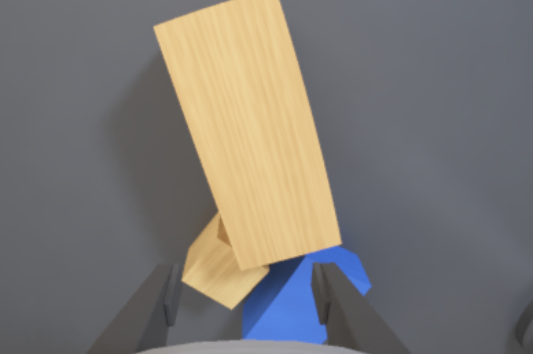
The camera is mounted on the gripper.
[INFO] planar fingertip move to the block at pixel (291, 298) (mm; use signs: + is right and up): [+32, -102]
[INFO] the block at pixel (219, 266) side relative to gripper (left/right): left
[INFO] Image vertical correction to aim the jaws at the block at pixel (252, 126): up
[INFO] the point at (440, 288) z distance from camera (mm): 291
[INFO] the point at (300, 111) from gripper fingertips (mm): 94
[INFO] the block at pixel (252, 126) L-R distance from jaws (mm; use signs: + is right): +3
[INFO] jaw tips to the block at pixel (252, 126) forward along the tool axis (mm): 87
